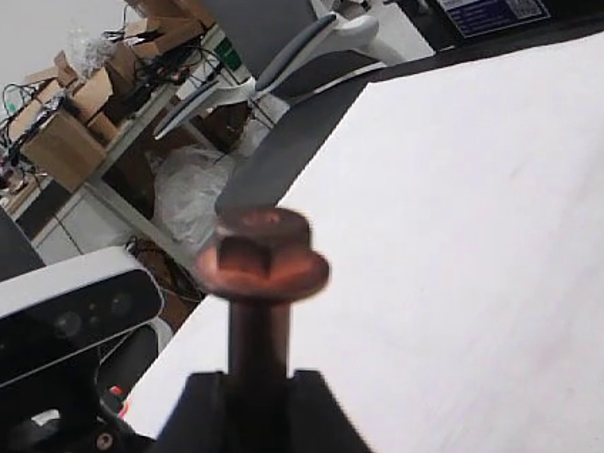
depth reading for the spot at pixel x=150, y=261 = 242 centimeters
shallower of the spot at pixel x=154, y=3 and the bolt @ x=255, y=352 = the bolt @ x=255, y=352
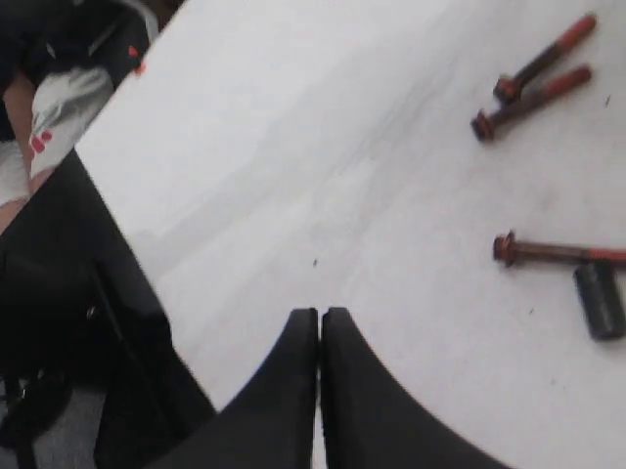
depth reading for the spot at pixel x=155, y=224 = 46 centimeters
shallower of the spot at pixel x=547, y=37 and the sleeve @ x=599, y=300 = the sleeve @ x=599, y=300
